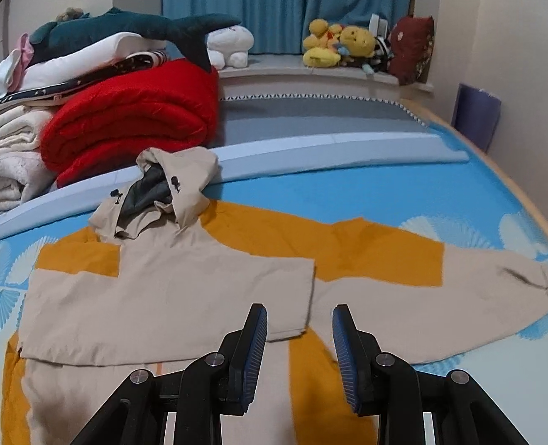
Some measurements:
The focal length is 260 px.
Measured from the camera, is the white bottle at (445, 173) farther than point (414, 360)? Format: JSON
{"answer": null}

Where in the image can you see a beige-and-mustard hooded jacket? Format: JSON
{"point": [164, 286]}

So how far away from us is the blue-and-white patterned bed sheet at (380, 199) in this picture, in centimeters? Format: JSON
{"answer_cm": 49.0}

Please determine how far apart point (375, 35) and point (385, 43) are. Use centimeters. Format: JSON
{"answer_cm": 6.3}

